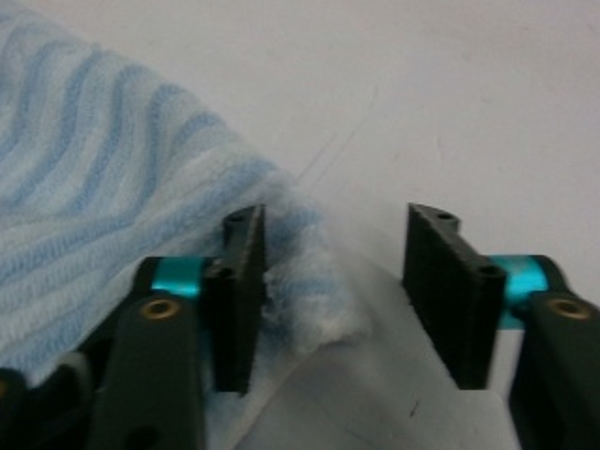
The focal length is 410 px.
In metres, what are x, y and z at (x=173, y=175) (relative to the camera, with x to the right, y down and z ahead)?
(-0.032, -0.013, 0.102)

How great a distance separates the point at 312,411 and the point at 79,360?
2.12 inches

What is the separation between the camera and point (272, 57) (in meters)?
0.147

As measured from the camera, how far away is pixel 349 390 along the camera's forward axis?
3.78 inches

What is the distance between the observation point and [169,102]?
11.2 centimetres

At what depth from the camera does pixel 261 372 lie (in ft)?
0.285

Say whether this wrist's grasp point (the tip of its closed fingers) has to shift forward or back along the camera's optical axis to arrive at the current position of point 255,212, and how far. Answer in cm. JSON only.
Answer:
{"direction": "back", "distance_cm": 1.9}

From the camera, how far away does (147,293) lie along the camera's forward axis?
0.237 ft

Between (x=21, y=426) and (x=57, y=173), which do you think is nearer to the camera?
(x=21, y=426)

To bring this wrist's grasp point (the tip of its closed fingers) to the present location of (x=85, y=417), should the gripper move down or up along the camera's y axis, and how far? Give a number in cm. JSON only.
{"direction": "down", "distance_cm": 1.7}

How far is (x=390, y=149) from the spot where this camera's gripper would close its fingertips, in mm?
41

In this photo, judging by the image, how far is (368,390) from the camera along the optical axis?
96 mm

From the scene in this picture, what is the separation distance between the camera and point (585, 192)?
0.388 ft

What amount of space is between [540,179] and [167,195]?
10.6 cm

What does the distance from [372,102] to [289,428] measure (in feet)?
0.331

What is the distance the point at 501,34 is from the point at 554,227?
79 mm

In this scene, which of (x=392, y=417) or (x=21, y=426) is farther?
(x=392, y=417)

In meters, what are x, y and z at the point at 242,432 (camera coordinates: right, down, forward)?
(-0.012, 0.043, 0.084)

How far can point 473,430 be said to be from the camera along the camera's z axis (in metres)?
0.091

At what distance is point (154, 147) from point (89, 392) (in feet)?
0.218

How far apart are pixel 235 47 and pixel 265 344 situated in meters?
0.112

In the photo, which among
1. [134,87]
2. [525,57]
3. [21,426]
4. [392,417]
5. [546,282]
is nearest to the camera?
[21,426]

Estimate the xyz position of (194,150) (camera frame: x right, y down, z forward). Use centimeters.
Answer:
(-2.7, -1.9, 10.4)

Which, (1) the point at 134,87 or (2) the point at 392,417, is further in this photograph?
(1) the point at 134,87

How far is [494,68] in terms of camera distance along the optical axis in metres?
0.141

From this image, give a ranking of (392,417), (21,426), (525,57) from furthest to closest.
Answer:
(525,57)
(392,417)
(21,426)

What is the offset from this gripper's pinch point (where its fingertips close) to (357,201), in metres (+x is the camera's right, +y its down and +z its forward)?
(0.009, -0.015, 0.006)
